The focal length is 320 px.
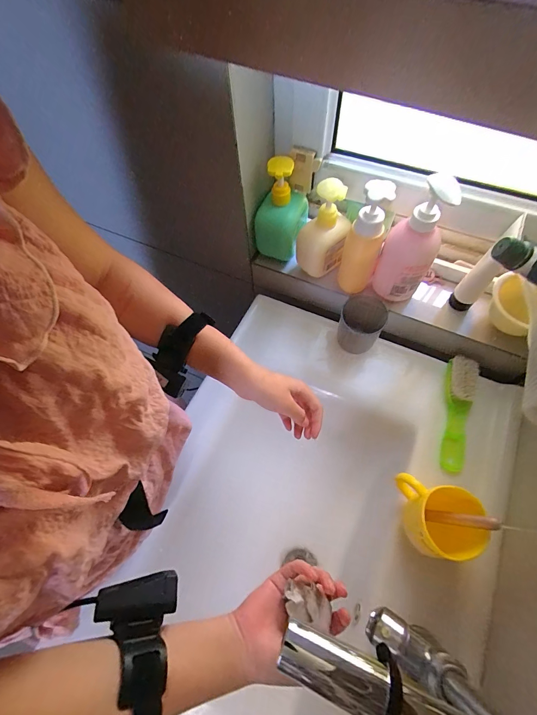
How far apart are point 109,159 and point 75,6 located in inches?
8.86

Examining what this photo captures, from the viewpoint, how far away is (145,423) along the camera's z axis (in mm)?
274

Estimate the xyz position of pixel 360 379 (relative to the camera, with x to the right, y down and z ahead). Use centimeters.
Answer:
(16.4, 3.9, 57.7)

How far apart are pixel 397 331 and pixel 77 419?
53.1cm

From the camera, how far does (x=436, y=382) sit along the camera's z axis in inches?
21.22

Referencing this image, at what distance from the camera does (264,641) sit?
12.23 inches

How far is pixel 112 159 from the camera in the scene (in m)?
0.585

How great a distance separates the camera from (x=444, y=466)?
19.15 inches

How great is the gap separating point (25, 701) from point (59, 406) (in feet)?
0.680

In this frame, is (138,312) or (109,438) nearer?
(109,438)

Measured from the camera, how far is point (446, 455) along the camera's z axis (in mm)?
488

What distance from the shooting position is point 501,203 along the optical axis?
0.438 metres

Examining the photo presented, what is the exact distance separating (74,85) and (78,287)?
0.463m

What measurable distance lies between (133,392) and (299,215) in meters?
0.445

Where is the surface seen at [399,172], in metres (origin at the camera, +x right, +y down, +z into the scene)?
(0.195, -0.276, 0.482)

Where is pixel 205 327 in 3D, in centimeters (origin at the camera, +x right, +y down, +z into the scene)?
(-7.5, -3.5, 38.6)

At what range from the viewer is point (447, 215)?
47.6 centimetres

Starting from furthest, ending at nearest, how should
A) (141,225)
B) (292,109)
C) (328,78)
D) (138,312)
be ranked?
(141,225) > (292,109) > (138,312) > (328,78)

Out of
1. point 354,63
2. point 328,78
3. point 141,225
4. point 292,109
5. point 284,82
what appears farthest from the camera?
point 141,225

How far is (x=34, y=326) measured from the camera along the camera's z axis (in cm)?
17.7

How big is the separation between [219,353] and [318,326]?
0.264m

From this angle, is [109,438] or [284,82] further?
[284,82]

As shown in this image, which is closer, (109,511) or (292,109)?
(109,511)
